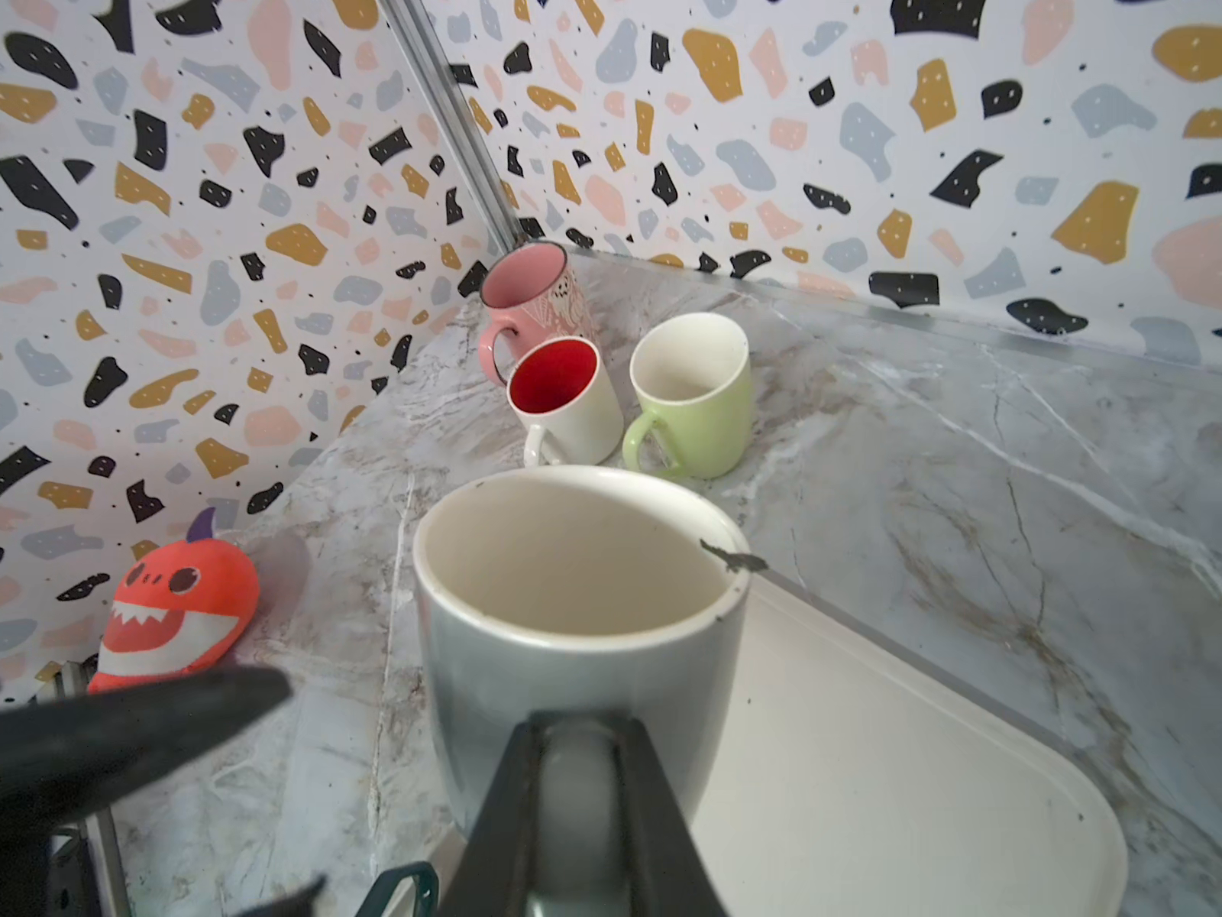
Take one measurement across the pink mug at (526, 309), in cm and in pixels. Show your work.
Physical size ≈ 8.6 cm
Edge pixels: (489, 325), (579, 289)
Apparent size = √((579 - 489)² + (325 - 289)²) = 97 px
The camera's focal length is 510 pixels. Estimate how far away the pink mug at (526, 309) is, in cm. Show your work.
Distance = focal length · physical size / apparent size = 510 · 8.6 / 97 = 45.2 cm
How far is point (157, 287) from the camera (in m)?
0.524
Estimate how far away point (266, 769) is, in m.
0.412
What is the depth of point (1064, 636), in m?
0.285
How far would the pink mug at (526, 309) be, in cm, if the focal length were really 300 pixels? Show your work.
Distance = focal length · physical size / apparent size = 300 · 8.6 / 97 = 26.6 cm
